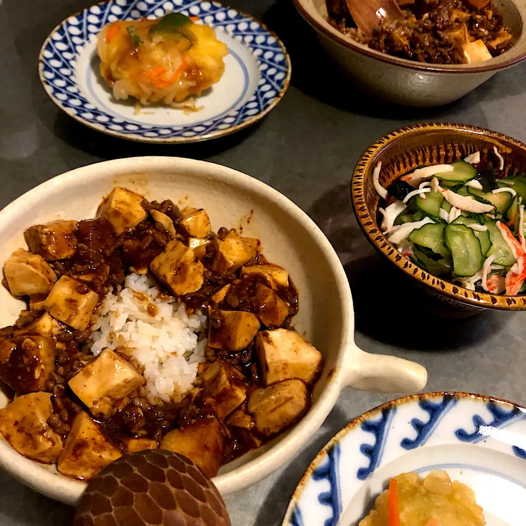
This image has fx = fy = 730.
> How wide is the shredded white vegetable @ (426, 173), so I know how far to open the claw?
7 mm.
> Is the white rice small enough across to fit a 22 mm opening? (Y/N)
N.
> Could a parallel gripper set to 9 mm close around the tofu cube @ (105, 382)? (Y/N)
N.
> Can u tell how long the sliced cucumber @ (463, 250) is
27 mm.
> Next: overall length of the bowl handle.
32 mm.
